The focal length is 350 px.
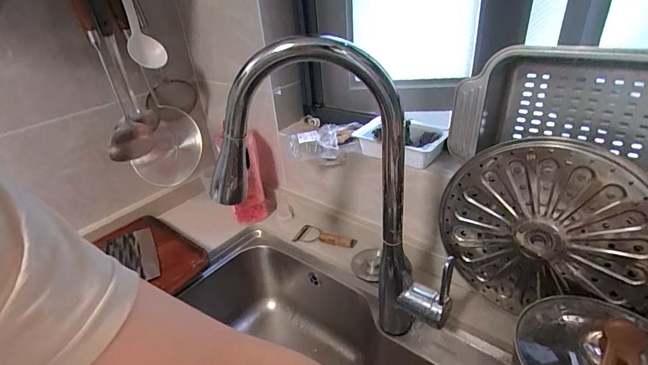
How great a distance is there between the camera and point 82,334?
0.171 meters

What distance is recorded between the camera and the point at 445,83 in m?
0.777

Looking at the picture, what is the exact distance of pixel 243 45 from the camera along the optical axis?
781mm

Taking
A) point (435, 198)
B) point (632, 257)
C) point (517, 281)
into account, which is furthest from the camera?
point (435, 198)

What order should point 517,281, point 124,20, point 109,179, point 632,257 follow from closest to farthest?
point 632,257 < point 517,281 < point 124,20 < point 109,179

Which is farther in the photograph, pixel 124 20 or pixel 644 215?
pixel 124 20

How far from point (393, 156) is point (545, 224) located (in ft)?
0.796

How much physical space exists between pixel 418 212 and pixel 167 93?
0.628m

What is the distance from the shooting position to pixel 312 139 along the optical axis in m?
0.685

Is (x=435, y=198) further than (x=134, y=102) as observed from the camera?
No

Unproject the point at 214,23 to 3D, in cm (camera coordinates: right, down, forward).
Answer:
(-24.6, -35.6, 78.8)

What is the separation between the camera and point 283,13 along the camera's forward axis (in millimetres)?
802

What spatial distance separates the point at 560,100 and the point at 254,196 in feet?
2.124

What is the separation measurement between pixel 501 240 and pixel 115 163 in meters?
0.787

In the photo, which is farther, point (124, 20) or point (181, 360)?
point (124, 20)

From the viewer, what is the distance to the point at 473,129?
1.709ft

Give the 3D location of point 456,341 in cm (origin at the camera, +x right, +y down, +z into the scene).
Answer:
(21.3, 25.4, 56.4)

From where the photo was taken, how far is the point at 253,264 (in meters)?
0.866

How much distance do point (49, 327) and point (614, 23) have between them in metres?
0.881

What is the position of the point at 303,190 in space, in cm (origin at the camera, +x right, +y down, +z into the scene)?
(-4.8, 1.8, 81.4)

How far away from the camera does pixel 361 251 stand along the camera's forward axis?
71.4 centimetres

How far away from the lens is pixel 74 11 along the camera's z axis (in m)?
0.649

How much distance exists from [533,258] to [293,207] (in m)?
0.508
